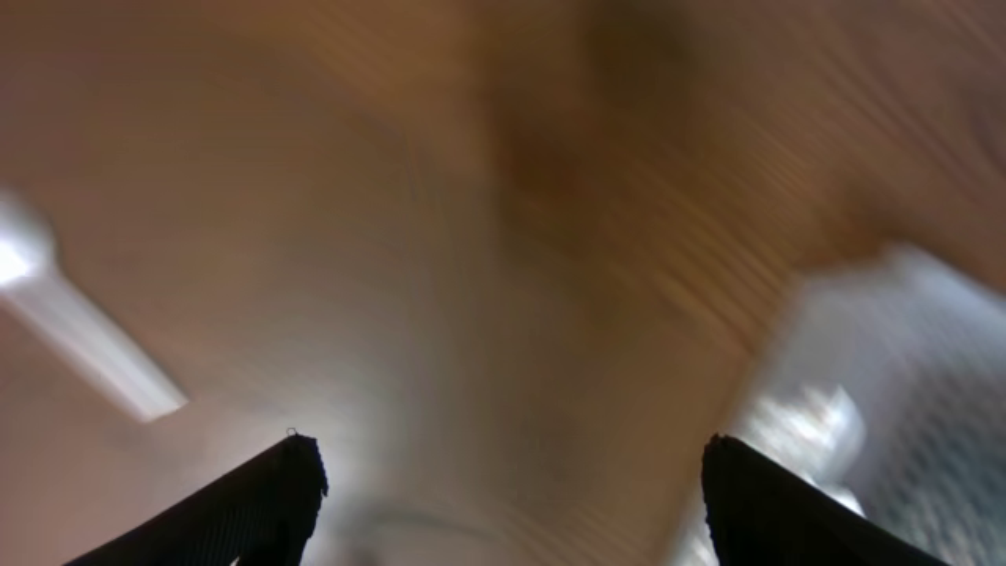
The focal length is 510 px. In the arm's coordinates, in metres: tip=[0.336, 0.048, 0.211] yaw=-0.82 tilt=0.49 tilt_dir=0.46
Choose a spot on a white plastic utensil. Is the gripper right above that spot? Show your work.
White plastic utensil: at (43, 299)
Going straight down, the gripper lands at: (449, 343)
Offset right in the picture ≈ -0.230 m
Offset up in the picture ≈ 0.026 m
Picture right, in the arm's axes = (cos(yaw), sin(yaw)) = (cos(-0.82), sin(-0.82)) = (0.682, -0.731)
Picture up, in the arm's axes = (-sin(yaw), cos(yaw)) = (0.731, 0.682)
Move = offset right × picture right + offset up × picture up = -0.230 × (0.682, -0.731) + 0.026 × (0.731, 0.682) = (-0.138, 0.186) m
Target = tip + move = (0.336, 0.048) + (-0.138, 0.186) = (0.198, 0.234) m
Distance to move = √((-0.138)² + 0.186²) = 0.232 m
Lined up (within 0.02 m)? 0.232 ≥ 0.02, so no
